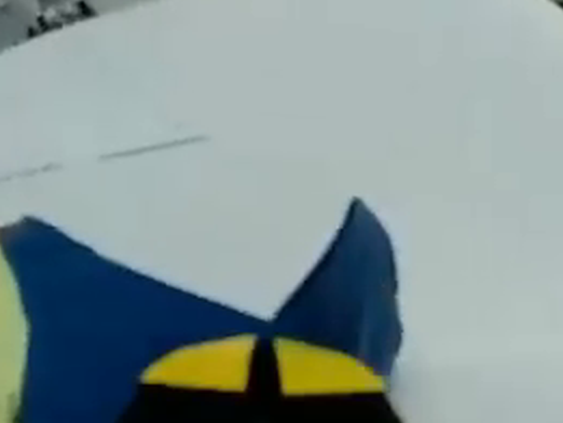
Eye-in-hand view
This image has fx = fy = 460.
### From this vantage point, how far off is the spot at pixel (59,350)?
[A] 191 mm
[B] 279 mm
B

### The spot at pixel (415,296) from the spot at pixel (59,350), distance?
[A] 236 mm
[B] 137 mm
A

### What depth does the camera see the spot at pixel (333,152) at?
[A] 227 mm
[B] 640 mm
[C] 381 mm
C

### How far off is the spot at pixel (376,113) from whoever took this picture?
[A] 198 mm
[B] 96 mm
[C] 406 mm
C

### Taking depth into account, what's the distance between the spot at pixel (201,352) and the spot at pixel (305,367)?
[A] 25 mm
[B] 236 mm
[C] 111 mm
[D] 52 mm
A

